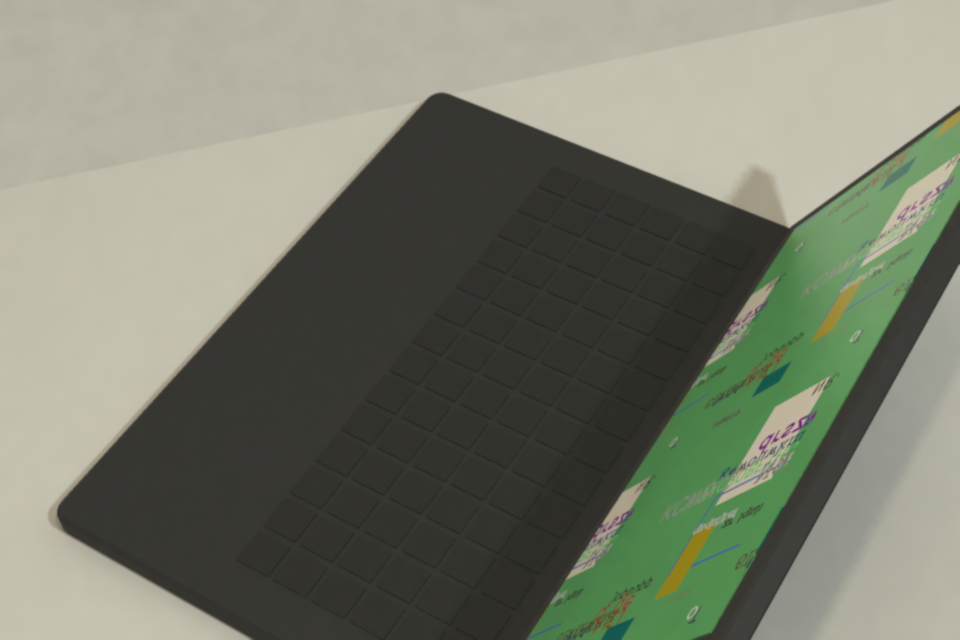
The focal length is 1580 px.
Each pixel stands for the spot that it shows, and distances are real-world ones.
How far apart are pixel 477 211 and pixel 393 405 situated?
0.406 feet

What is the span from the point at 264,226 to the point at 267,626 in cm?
23.2

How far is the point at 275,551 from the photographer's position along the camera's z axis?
2.149 ft

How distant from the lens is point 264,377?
2.345ft

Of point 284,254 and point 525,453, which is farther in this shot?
point 284,254

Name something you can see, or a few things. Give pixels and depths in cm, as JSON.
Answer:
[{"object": "laptop", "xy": [527, 397], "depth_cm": 70.3}]

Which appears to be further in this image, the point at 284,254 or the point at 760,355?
the point at 284,254

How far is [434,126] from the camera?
0.82 m

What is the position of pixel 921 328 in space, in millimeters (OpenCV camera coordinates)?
(144, 3, 517)

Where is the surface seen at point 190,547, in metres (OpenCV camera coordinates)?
(-0.120, 0.095, 0.659)

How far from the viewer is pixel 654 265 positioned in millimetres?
750

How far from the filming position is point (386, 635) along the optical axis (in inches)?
24.75

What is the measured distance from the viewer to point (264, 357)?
72.2 centimetres

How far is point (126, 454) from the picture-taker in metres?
0.69

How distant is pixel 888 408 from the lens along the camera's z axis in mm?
707

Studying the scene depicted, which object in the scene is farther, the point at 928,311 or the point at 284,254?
the point at 284,254

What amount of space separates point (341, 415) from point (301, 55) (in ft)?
4.60

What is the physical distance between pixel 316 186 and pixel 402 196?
51mm
